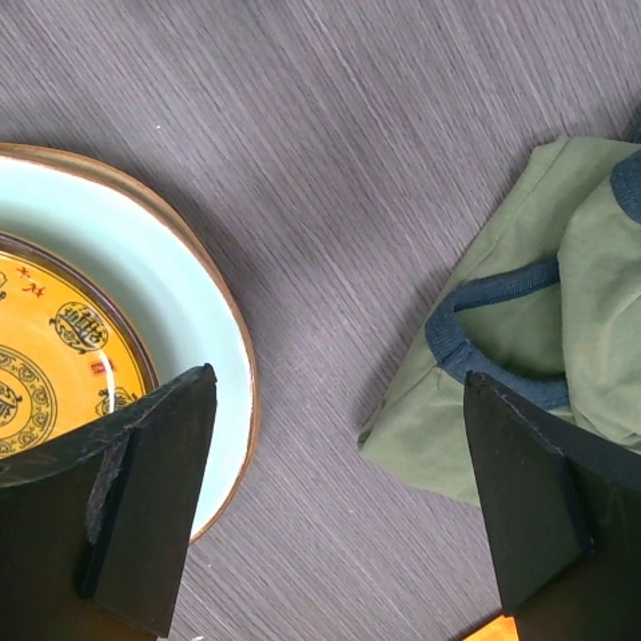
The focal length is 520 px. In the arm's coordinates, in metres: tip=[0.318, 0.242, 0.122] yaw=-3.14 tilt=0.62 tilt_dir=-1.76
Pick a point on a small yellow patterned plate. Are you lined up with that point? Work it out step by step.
Small yellow patterned plate: pixel (30, 354)
Where the gripper would land, going straight down: (312, 300)
Gap right in the image ≈ -0.119 m
Gap up in the image ≈ -0.016 m
Image right, in the arm's axes = (cos(yaw), sin(yaw)) = (cos(-3.14), sin(-3.14)) = (-1.000, -0.002)
Image up, in the arm's axes = (-sin(yaw), cos(yaw)) = (0.002, -1.000)
Move = gap right * image right + gap up * image up = -0.119 * (-1.000, -0.002) + (-0.016) * (0.002, -1.000) = (0.119, 0.016) m
New position = tip + move = (0.318, 0.242) + (0.119, 0.016) = (0.437, 0.258) m
Distance to move = sqrt(0.119^2 + 0.016^2) = 0.120 m
Lined up (within 0.02 m)? 0.120 >= 0.02, so no
